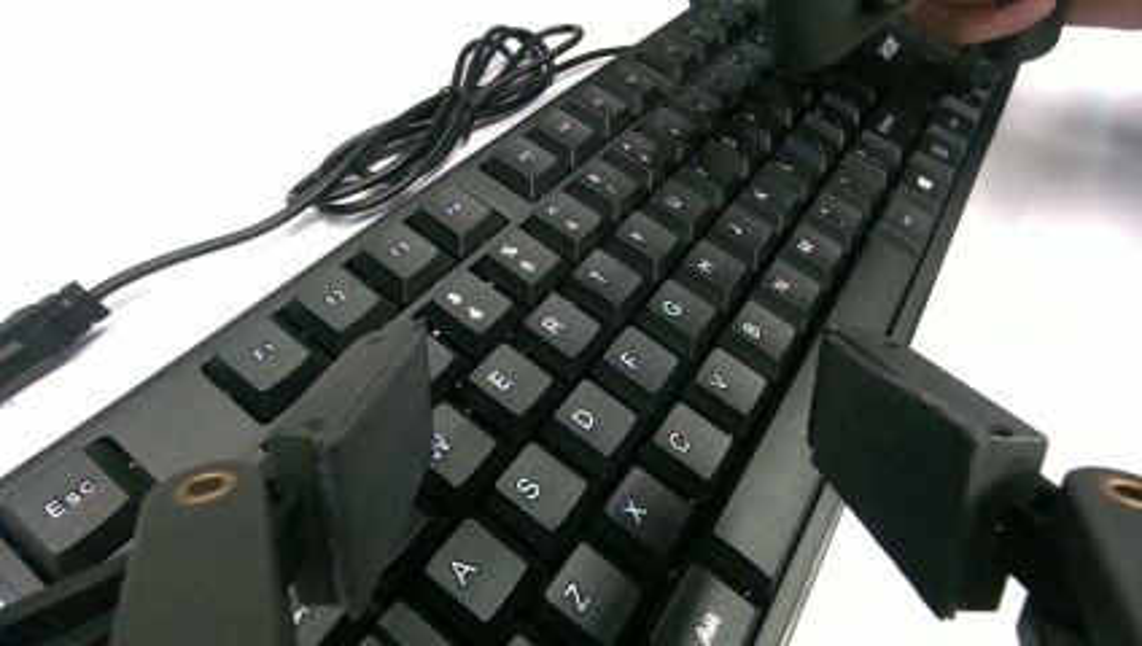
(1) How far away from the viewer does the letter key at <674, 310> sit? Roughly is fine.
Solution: In camera coordinates, the letter key at <674, 310> has a depth of 14 cm.
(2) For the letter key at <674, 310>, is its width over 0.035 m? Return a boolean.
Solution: False
